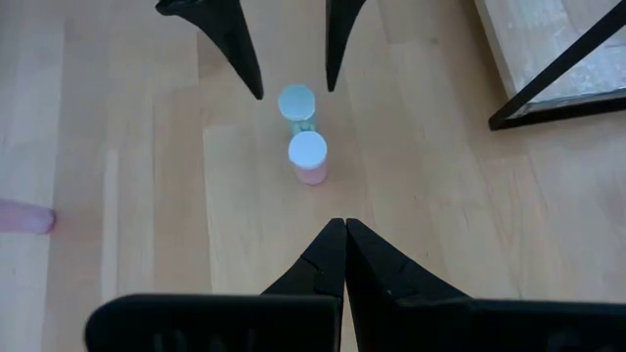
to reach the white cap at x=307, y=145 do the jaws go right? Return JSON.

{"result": false}

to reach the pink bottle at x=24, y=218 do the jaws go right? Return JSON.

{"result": false}

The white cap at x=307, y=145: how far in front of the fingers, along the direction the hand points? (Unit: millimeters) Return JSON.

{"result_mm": 118}

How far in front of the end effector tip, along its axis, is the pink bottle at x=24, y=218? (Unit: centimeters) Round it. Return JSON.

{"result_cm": 13}

